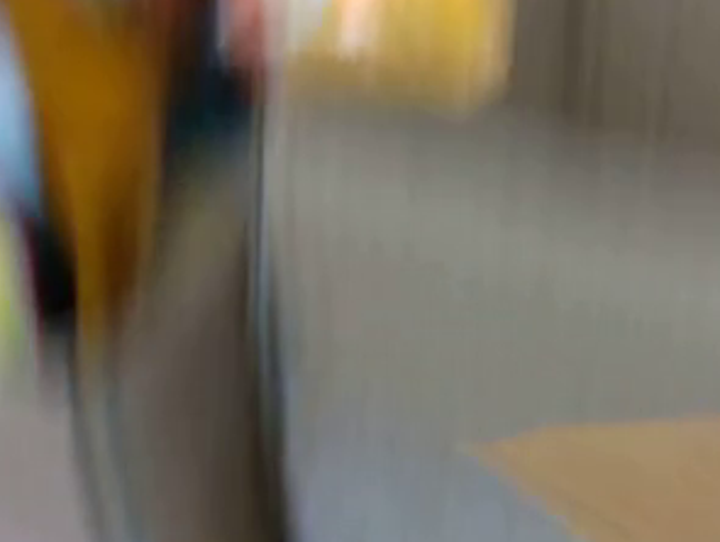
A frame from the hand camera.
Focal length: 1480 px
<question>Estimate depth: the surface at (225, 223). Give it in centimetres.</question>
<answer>Maybe 29.2 cm.</answer>
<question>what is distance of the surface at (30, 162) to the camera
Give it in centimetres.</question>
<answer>Somewhere near 26.2 cm.</answer>
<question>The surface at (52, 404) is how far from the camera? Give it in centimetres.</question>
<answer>Maybe 26.6 cm.</answer>
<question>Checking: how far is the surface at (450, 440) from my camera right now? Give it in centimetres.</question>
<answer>The camera is 27.7 cm from the surface at (450, 440).</answer>
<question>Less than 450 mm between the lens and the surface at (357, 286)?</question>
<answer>yep</answer>
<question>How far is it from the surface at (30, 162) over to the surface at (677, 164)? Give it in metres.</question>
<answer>Around 0.211 m.</answer>
